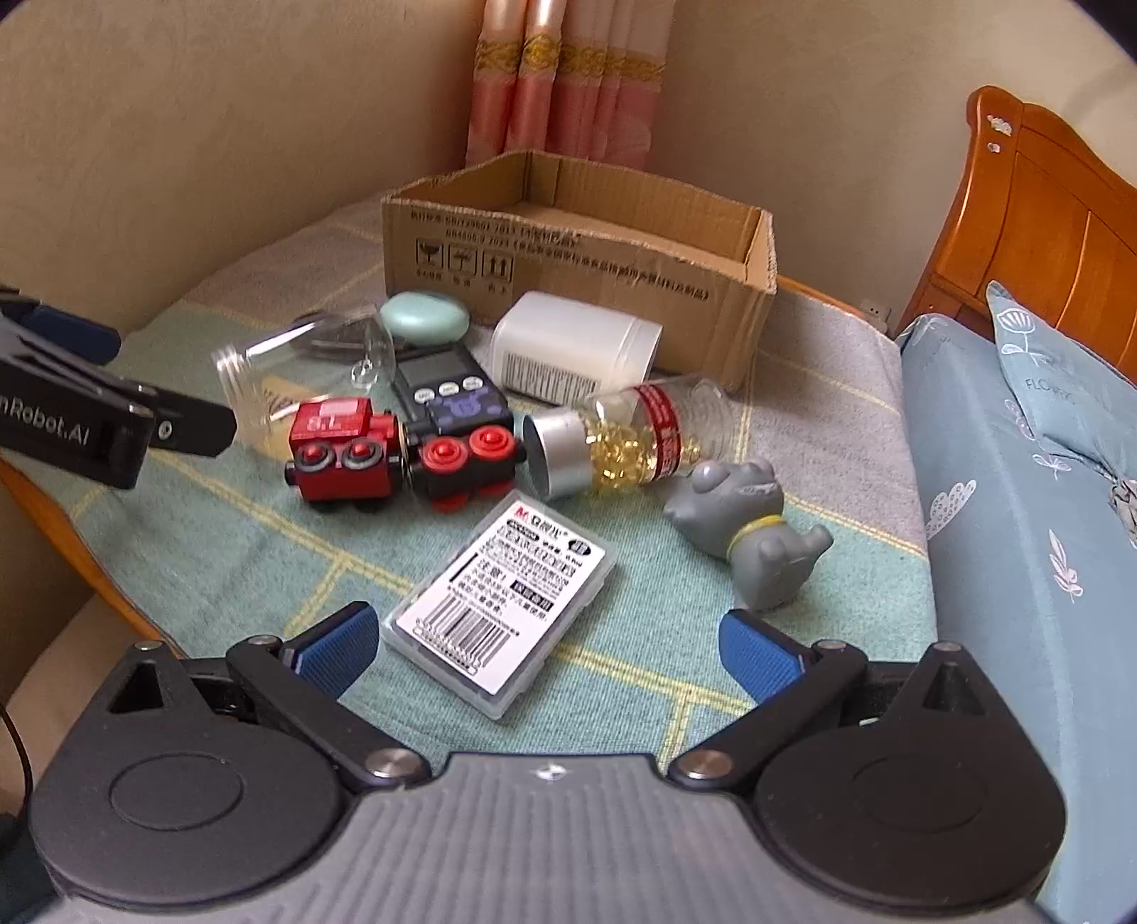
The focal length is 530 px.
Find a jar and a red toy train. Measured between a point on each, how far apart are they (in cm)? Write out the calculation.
Jar: at (649, 431), depth ≈ 22.8 cm
Red toy train: at (349, 450), depth ≈ 21.0 cm
Offset across the image ≈ 12.8 cm
Depth offset = 22.8 - 21.0 = 1.8 cm
Distance = sqrt(offset across the image^2 + depth offset^2) = sqrt(12.8^2 + 1.8^2) = 12.9 cm
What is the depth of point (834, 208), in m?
1.029
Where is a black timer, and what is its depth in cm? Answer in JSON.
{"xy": [448, 396], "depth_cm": 24.7}
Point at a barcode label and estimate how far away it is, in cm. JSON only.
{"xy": [531, 377], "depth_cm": 27.9}
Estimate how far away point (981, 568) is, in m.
0.514
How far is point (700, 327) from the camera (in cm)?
29.2
